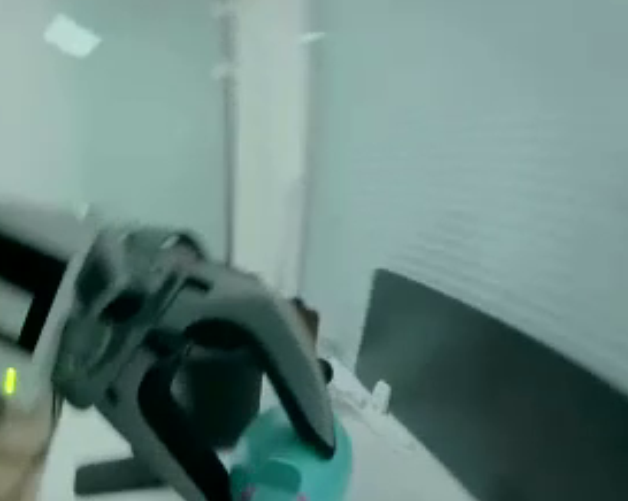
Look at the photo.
- Kindly provide the distance between pixel (x=353, y=70) and pixel (x=12, y=325). Answer in inches. A rough figure will do.
- 36 inches.
- Kindly provide the distance between pixel (x=157, y=166) and pixel (x=164, y=302). Answer in inches. A rough figure will do.
- 65 inches.
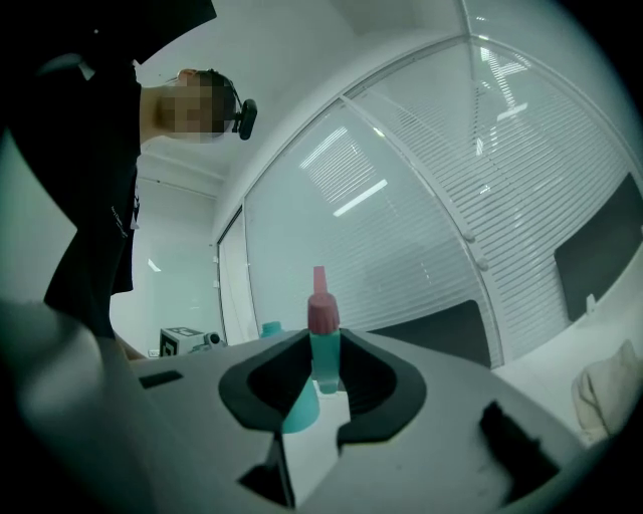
- Kindly provide the distance between pixel (x=262, y=307) and pixel (x=210, y=228). Answer in inches. A rough figure will do.
- 59 inches.
- Kindly provide the distance between pixel (x=300, y=198) and pixel (x=365, y=282). Answer in inches. A rough figure will do.
- 24 inches.
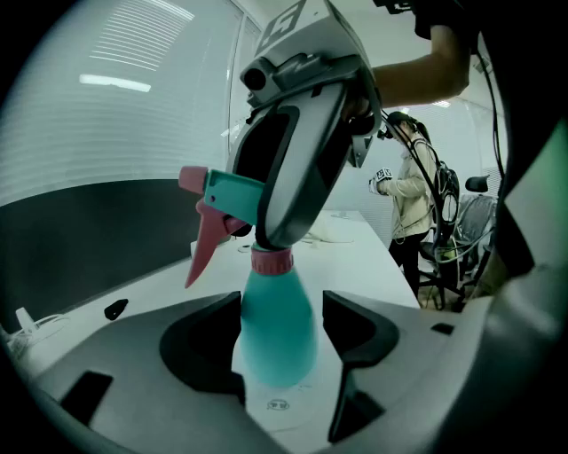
- Kindly provide the distance between pixel (x=381, y=254) and pixel (x=384, y=287). Answer in inches. A rough figure will do.
- 7 inches.
- Kindly provide the distance between pixel (x=312, y=120) and pixel (x=361, y=269). Answer in inches. A rough figure will do.
- 14 inches.
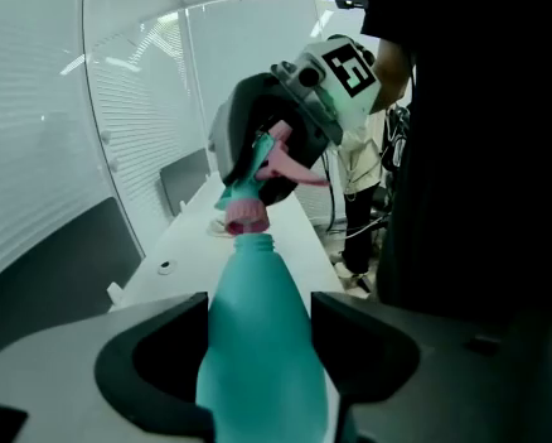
- Kindly provide the distance between pixel (x=270, y=59) and pixel (x=226, y=63). Answer in inches. A rough figure will do.
- 14 inches.
- Kindly provide the distance between pixel (x=222, y=41) and pixel (x=251, y=28). Answer in inches. A rough figure will do.
- 10 inches.
